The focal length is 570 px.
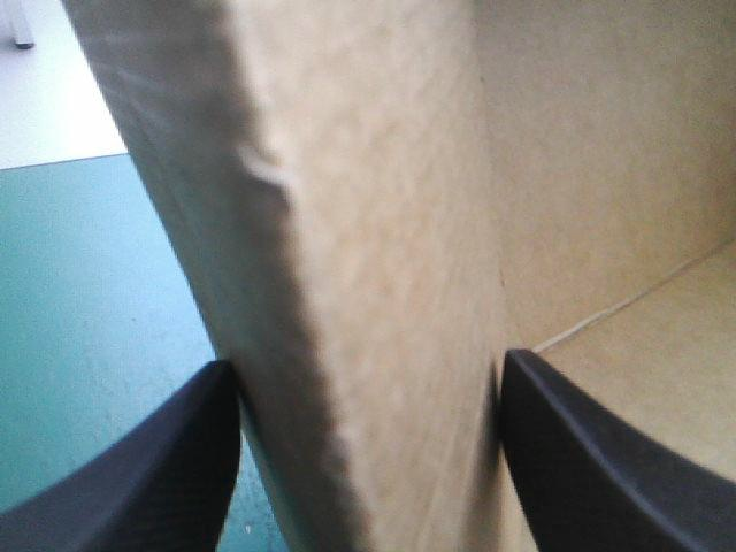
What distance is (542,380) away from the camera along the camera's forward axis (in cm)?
10.1

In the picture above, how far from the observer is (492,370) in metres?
0.131

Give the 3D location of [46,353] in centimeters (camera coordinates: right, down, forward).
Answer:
(-22.3, 7.5, 40.4)

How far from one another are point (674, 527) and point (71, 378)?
417 mm

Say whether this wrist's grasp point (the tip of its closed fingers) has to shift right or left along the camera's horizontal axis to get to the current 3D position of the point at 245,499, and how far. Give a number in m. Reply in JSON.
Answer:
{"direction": "left", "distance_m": 0.081}

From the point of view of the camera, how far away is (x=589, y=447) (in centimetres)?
8.0

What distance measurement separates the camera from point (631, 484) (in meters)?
0.070

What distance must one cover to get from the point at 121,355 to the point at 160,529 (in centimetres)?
37.1

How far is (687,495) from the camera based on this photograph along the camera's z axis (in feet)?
0.222

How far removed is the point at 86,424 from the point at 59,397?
28mm

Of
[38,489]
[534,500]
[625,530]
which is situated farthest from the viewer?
[38,489]

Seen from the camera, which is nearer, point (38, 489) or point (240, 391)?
point (240, 391)

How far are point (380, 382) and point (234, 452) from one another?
0.151ft

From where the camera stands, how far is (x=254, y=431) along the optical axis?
0.356ft

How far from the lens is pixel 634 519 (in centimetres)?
6.5

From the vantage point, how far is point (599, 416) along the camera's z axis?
88 mm

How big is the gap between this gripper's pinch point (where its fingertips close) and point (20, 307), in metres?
0.389

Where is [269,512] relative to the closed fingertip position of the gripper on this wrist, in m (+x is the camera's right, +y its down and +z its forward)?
(-0.064, 0.146, 0.264)

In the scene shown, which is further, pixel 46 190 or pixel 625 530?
pixel 46 190

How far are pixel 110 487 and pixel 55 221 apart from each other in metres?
0.448

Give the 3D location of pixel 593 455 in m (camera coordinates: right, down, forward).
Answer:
(0.031, 0.028, 0.078)

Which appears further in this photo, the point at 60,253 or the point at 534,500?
the point at 60,253

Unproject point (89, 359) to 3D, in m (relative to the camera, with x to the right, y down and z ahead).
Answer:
(-0.195, 0.080, 0.409)

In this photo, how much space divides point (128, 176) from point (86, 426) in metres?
0.218

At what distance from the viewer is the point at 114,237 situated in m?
0.466

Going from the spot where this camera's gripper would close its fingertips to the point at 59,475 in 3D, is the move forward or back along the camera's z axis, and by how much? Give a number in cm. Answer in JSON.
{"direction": "forward", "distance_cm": 24.5}

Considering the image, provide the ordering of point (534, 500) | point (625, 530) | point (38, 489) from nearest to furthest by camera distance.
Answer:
1. point (625, 530)
2. point (534, 500)
3. point (38, 489)
